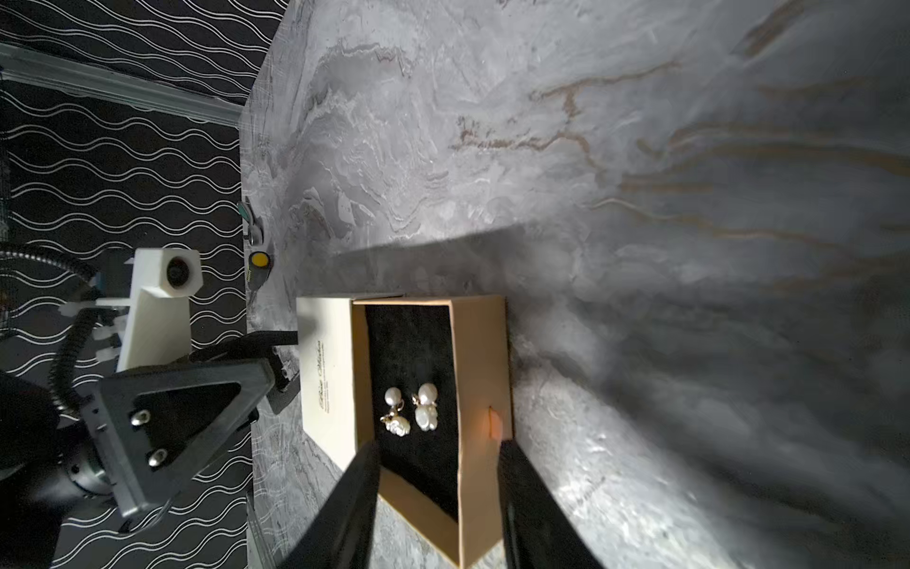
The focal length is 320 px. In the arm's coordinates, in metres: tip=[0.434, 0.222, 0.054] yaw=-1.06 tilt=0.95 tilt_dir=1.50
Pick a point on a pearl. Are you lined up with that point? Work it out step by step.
Pearl: at (428, 394)
Spot straight below the gripper: (502, 431)
Gap right in the image ≈ -0.035 m
Gap up in the image ≈ 0.006 m
Image right, in the arm's axes = (cos(yaw), sin(yaw)) = (cos(-1.06), sin(-1.06)) = (0.489, -0.872)
Image up, in the arm's axes = (-sin(yaw), cos(yaw)) = (0.872, 0.489)
Move = gap right × image right + gap up × image up = -0.035 × (0.489, -0.872) + 0.006 × (0.872, 0.489) = (-0.012, 0.033) m
Target = tip + move = (0.434, 0.222) + (-0.012, 0.033) = (0.422, 0.255) m
Length of the move = √((-0.012)² + 0.033²) = 0.035 m
Lined up (within 0.02 m)? 0.035 ≥ 0.02, so no
